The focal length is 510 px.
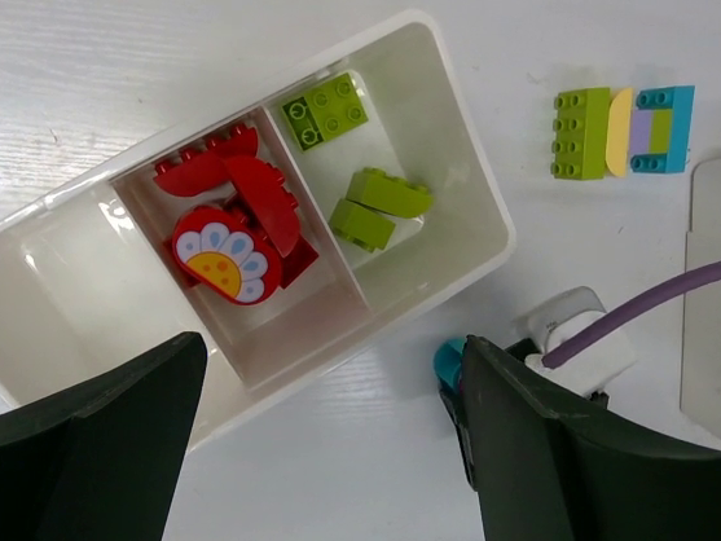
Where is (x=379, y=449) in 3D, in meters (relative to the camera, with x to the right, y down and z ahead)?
(0.016, 0.145, 0.406)

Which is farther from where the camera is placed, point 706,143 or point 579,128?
point 706,143

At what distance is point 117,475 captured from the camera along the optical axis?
3.65 inches

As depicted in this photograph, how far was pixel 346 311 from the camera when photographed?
0.310 meters

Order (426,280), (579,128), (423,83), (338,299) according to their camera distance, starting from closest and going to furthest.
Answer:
(423,83) → (426,280) → (338,299) → (579,128)

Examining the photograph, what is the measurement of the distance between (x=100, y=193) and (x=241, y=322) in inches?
4.70

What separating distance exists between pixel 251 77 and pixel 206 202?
8.3 cm

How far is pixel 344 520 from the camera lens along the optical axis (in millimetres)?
411

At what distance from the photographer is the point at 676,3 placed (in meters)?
0.401

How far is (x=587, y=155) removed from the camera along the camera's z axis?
37.0 centimetres

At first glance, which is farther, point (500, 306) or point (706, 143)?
point (706, 143)

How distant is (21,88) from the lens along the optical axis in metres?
0.280

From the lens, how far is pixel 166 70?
0.987ft

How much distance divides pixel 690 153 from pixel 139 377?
1.584 ft

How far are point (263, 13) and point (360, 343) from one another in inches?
8.18

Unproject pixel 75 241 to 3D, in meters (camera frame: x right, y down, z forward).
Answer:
(-0.173, -0.018, 0.303)

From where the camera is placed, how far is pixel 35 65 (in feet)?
0.918

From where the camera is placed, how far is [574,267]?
1.400 ft

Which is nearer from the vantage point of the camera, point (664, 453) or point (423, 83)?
point (664, 453)

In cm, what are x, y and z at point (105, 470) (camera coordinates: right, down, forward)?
(-4.6, 3.6, 8.8)

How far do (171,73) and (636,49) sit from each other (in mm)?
342

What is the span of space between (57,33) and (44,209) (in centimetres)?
12.7

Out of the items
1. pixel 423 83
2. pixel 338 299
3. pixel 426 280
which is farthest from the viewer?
pixel 338 299
